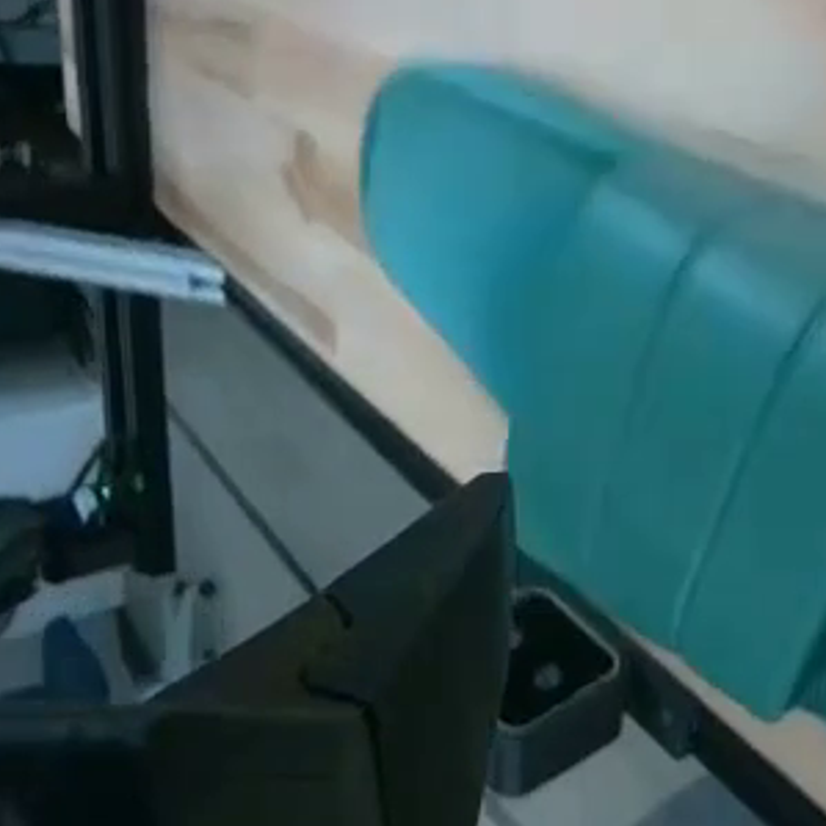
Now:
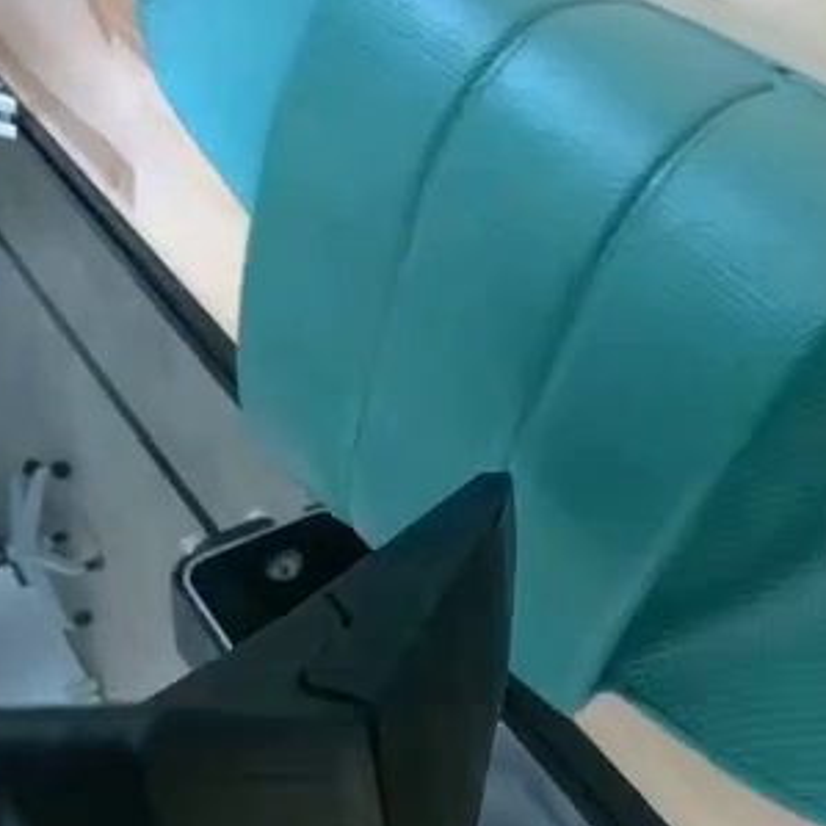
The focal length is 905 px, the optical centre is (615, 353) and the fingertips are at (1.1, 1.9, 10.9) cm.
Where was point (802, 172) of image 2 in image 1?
out of view
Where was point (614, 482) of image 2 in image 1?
[796, 536]
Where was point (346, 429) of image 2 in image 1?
[590, 517]
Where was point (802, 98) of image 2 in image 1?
out of view
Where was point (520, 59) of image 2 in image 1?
[706, 265]
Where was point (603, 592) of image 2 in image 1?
[790, 626]
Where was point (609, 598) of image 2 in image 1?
[794, 630]
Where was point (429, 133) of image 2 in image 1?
[650, 324]
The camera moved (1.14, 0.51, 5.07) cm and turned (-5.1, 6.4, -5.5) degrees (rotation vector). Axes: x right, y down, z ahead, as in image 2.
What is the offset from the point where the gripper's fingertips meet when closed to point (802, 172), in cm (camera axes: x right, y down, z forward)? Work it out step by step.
Same point in image 1: out of view, so can't triangulate
Depth ~ 9.9 cm
Right of the camera = (x - centre x) * depth / focal length = (802 - 615) * 9.9 / 905 = 2.0 cm
Down from the camera = (y - centre y) * depth / focal length = (172 - 353) * 9.9 / 905 = -2.0 cm
From the fingertips = (right, down, depth) - fingertips = (2.0, -2.0, 9.9) - (1.1, 1.9, 10.9) = (0.9, -3.9, -1.0) cm
Between the fingers? no
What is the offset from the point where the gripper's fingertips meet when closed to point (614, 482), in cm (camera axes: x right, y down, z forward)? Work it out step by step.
Same point in image 1: (796, 536)
Lens distortion: small
With the camera's turn undone = (796, 536) rotated by (5.1, -6.4, 5.5) degrees = (677, 463)
Shift in x = 677 - 614 = 63 px
Pixels from centre = 677 - 615 = 62 px
Depth = (focal length * move right - pixels from centre * move ahead) / shift = (905 * 1.14 - 62 * 5.07) / 63 = (1031.7 - 314.34) / 63 = 717.36 / 63 = 11.4 cm
Right of the camera = (x - centre x) * depth / focal length = (614 - 615) * 11.4 / 905 = 0.0 cm
Down from the camera = (y - centre y) * depth / focal length = (482 - 353) * 11.4 / 905 = 1.6 cm
From the fingertips = (right, down, depth) - fingertips = (0.0, 1.6, 11.4) - (1.1, 1.9, 10.9) = (-1.1, -0.3, 0.5) cm
Between the fingers? maybe
